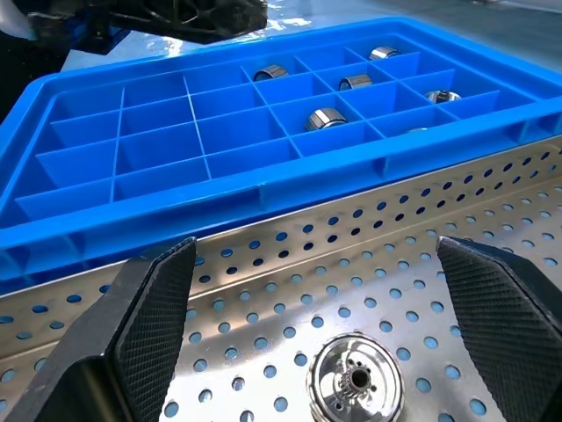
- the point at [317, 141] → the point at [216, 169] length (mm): 72
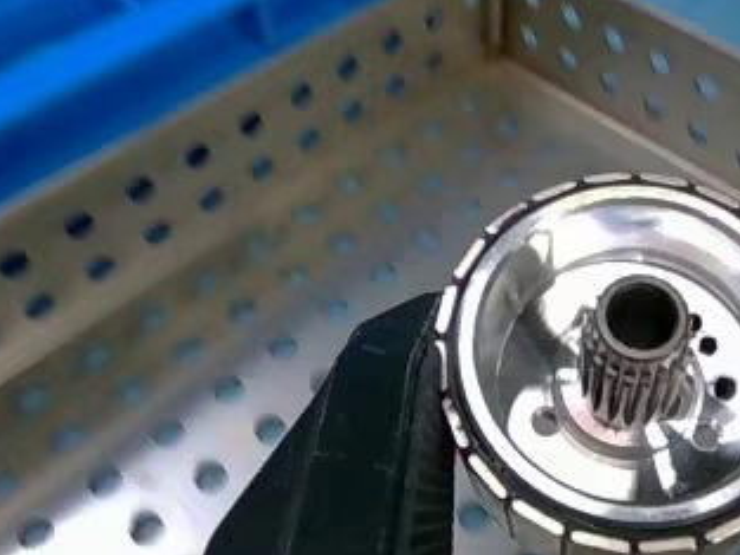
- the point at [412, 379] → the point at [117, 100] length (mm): 149
